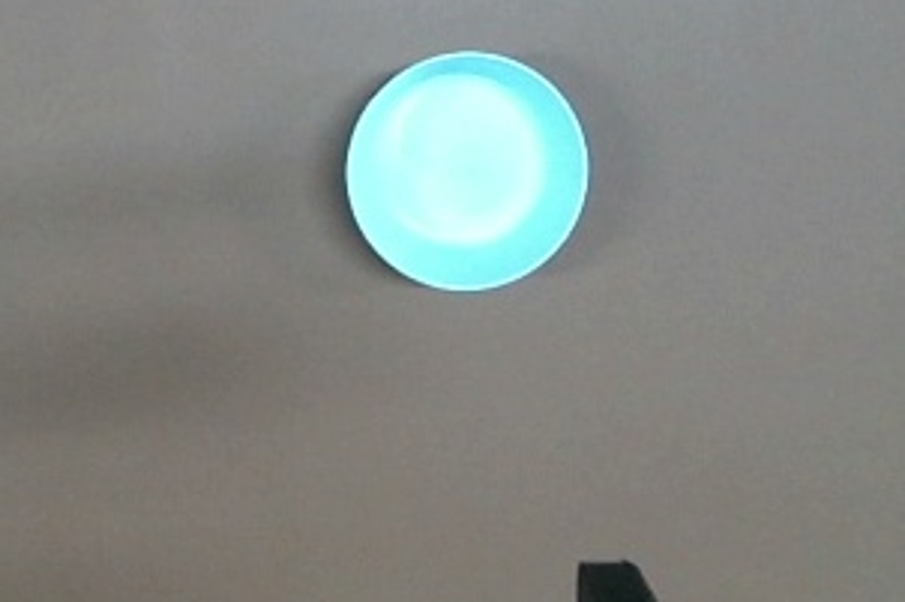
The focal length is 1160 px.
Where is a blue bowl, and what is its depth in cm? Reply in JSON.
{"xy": [468, 166], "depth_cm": 60.7}
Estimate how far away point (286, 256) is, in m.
0.628
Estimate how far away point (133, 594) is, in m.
0.656
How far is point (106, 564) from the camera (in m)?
0.654
